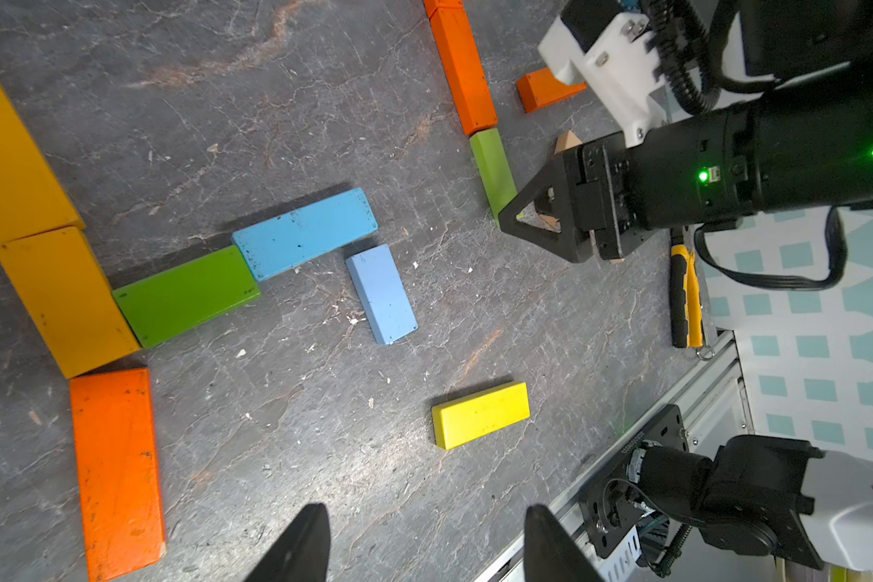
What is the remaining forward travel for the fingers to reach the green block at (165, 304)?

10.6 cm

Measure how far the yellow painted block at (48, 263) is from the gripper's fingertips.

19.5 cm

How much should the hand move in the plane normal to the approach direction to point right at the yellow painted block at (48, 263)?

16.7 cm to the left, 3.5 cm up

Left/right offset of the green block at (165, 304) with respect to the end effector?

13.0 cm to the left

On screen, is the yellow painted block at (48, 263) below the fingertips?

no

